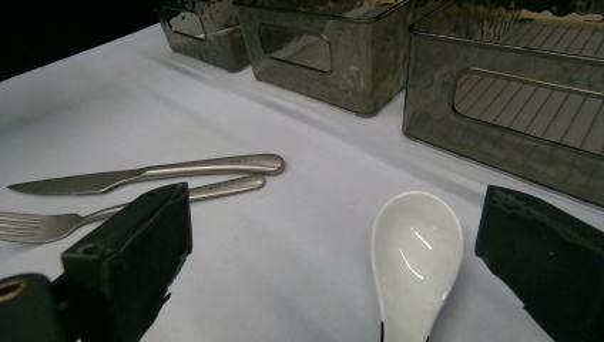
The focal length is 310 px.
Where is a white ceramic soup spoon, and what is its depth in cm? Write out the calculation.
Position in the image: (415, 260)
Endpoints: (372, 266), (460, 266)
Size in pixels = 460 − 372 = 88 px
Real size ≈ 3.9 cm
Depth = focal length × real size / size in pixels = 310 × 3.9 / 88 = 13.7 cm
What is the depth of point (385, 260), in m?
0.150
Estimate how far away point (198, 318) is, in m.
0.153
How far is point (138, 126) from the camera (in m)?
0.299
